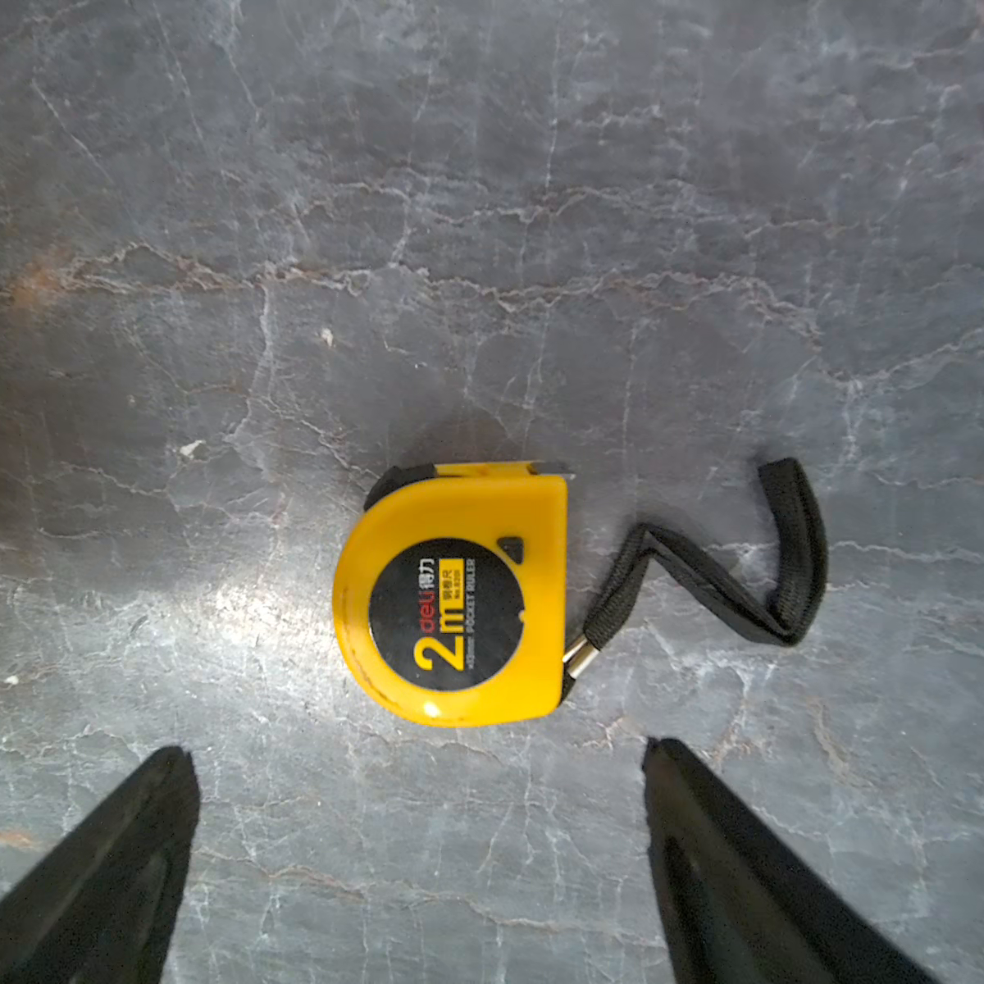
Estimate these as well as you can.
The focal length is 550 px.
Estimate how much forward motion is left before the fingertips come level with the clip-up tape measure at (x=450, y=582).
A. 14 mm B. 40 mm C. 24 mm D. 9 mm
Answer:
B
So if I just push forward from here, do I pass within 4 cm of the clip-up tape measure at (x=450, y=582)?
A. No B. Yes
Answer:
B
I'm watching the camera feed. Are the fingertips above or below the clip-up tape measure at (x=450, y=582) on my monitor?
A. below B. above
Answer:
A
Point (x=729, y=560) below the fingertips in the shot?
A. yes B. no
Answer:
B
